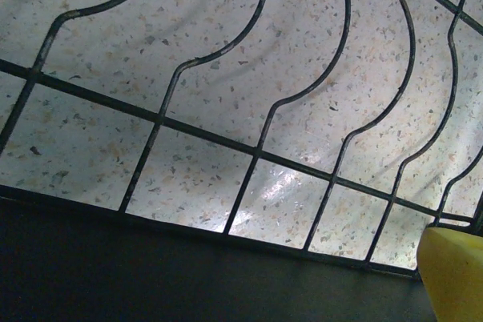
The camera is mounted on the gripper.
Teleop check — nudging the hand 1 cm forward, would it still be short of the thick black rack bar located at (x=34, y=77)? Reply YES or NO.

YES

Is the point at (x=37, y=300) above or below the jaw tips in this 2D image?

The point at (x=37, y=300) appears below the jaw tips in the 2D image.

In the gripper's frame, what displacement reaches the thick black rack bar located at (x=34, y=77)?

The gripper should go 0.077 m to the left, 0.041 m up and 0.032 m forward.

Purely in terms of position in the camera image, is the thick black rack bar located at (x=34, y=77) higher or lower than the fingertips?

The thick black rack bar located at (x=34, y=77) is higher in the camera image.

